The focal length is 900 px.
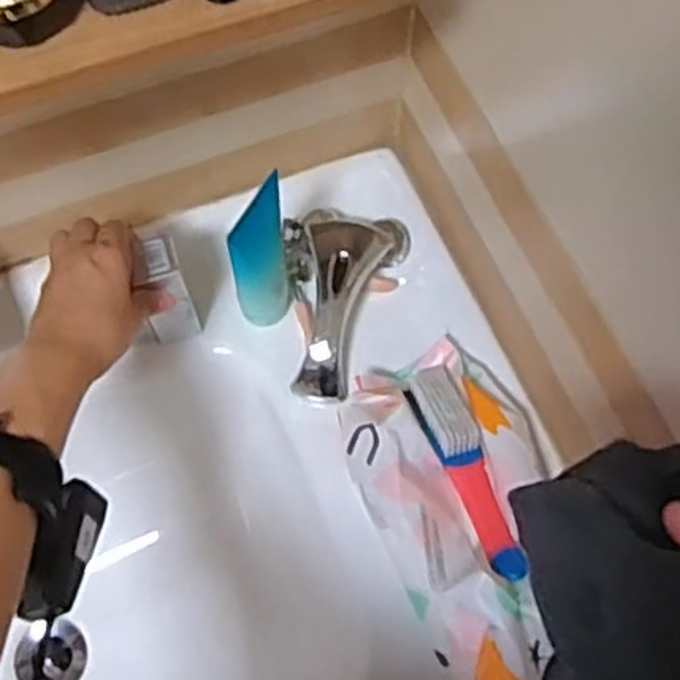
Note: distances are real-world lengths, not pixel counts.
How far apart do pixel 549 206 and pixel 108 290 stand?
10.70 inches

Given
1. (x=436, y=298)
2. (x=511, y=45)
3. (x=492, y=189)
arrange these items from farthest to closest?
(x=436, y=298) → (x=492, y=189) → (x=511, y=45)

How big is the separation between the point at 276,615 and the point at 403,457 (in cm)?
19.0

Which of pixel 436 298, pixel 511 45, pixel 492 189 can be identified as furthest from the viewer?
pixel 436 298

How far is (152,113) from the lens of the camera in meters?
0.607

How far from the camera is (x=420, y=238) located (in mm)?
724

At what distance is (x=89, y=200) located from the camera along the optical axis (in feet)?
2.246

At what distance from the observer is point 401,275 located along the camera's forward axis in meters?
0.720

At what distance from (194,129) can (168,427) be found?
245mm

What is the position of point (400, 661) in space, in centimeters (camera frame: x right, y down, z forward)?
(3.9, 21.3, 62.2)

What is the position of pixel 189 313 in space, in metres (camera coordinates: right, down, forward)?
(-0.114, -0.021, 0.667)

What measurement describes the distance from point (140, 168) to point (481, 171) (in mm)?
269

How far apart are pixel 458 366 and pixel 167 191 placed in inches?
10.70

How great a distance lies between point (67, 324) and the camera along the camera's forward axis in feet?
1.699

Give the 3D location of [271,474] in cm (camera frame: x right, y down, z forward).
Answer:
(-5.5, 10.4, 70.8)

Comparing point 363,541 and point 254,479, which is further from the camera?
point 254,479

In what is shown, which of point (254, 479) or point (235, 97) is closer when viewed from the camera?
point (235, 97)

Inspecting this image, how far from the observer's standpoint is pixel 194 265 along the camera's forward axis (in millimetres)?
730

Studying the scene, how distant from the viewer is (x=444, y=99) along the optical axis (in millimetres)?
630

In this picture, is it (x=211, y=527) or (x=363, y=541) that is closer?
(x=363, y=541)

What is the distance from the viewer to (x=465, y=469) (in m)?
0.626

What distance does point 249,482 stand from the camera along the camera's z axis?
28.61 inches

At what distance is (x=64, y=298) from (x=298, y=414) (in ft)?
0.707
